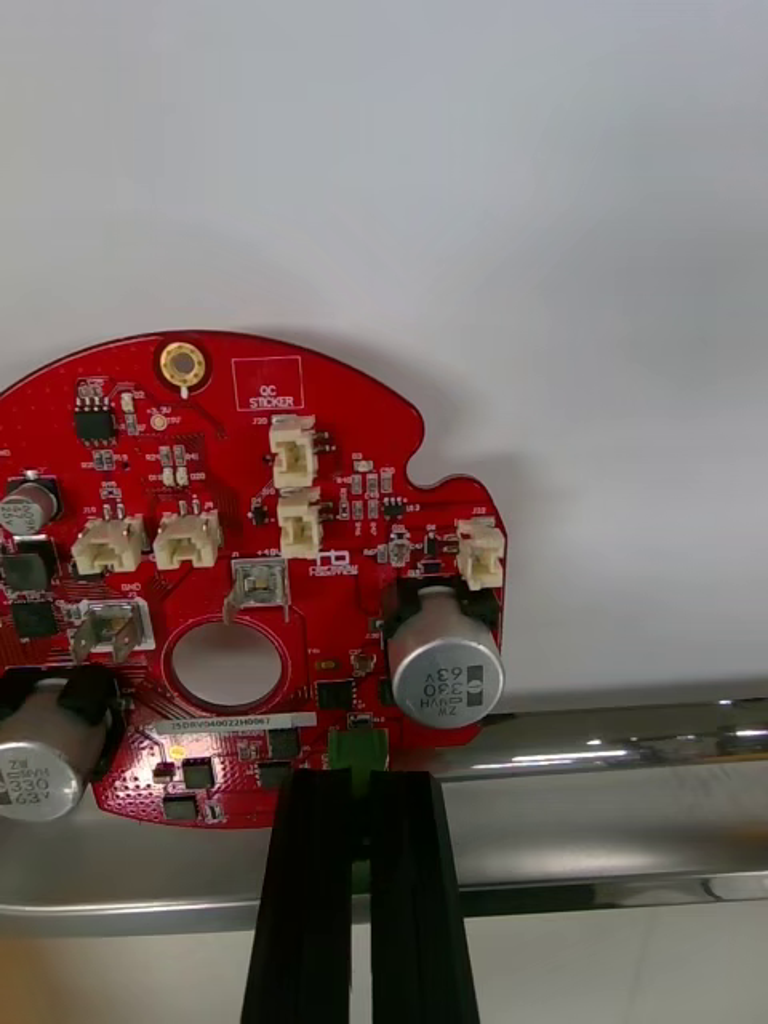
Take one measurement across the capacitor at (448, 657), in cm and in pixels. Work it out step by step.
True size ≈ 2.0 cm
Edge pixels: (398, 705), (484, 624)
Size in the image = √((484 - 398)² + (705 - 624)²) = 118 px
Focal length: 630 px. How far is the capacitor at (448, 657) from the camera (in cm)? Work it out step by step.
Depth = focal length · true size / size in the image = 630 · 2.0 / 118 = 10.7 cm
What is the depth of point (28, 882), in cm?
12.7
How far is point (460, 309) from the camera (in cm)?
10.1
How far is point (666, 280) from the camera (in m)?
0.100
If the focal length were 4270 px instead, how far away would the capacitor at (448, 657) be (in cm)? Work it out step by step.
Depth = focal length · true size / size in the image = 4270 · 2.0 / 118 = 72.4 cm
